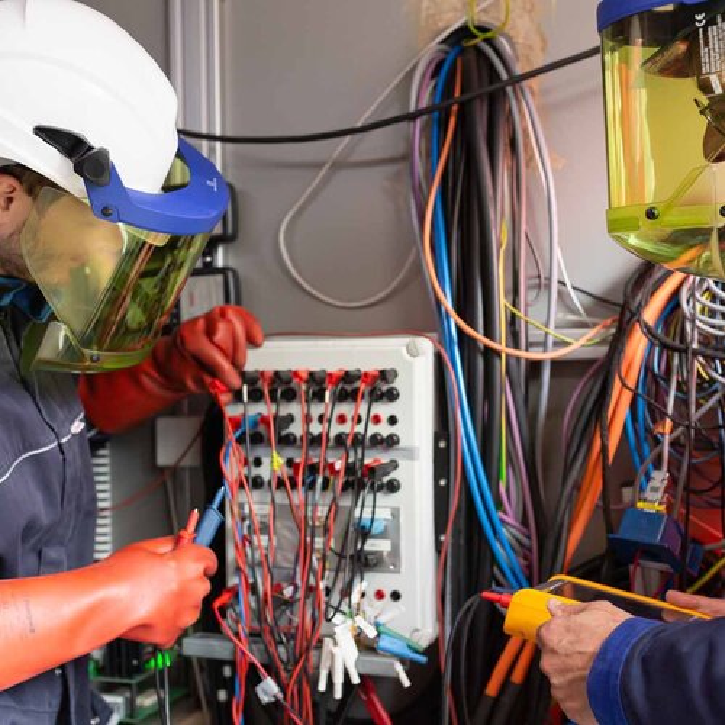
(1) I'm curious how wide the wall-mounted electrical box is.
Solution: 0.26 m
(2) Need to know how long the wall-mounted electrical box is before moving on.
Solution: 0.40 m
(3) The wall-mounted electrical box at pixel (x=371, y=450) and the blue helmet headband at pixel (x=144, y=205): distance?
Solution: 0.47 m
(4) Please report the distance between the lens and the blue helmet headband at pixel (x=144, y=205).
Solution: 1.54 m
